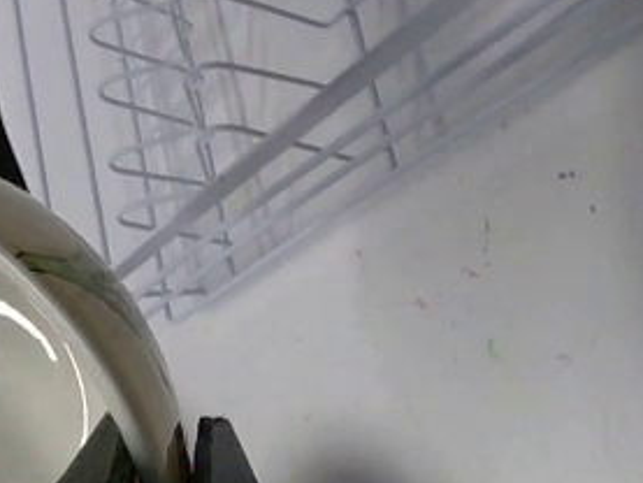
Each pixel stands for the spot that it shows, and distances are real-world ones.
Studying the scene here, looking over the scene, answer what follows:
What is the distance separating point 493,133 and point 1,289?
238 mm

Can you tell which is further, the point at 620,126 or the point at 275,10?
the point at 275,10

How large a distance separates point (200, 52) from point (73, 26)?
16.1 cm

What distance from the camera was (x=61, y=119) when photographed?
628 millimetres

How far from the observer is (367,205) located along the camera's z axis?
399 mm

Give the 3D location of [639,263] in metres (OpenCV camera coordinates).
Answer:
(0.101, 0.008, 0.306)

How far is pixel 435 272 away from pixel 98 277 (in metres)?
0.257

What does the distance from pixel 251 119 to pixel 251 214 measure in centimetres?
4.8

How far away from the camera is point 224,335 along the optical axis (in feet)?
1.545

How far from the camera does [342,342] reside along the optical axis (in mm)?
405

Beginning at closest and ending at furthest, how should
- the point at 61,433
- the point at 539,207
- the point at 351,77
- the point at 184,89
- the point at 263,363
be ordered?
the point at 61,433
the point at 351,77
the point at 539,207
the point at 263,363
the point at 184,89

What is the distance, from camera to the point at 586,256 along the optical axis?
1.050 ft

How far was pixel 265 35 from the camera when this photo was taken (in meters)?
0.459

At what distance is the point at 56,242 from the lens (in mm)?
122

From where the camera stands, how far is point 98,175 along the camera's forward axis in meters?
0.584

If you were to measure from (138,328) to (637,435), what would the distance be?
0.223 meters

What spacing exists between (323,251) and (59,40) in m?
0.321

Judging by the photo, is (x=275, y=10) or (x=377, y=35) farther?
(x=275, y=10)

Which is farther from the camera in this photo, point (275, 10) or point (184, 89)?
point (184, 89)

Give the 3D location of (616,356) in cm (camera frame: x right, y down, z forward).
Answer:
(9.6, 3.8, 30.9)

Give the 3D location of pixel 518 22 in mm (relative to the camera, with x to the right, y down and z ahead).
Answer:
(69, -78, 343)

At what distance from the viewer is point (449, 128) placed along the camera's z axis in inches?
14.53

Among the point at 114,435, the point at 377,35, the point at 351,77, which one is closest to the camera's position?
the point at 114,435
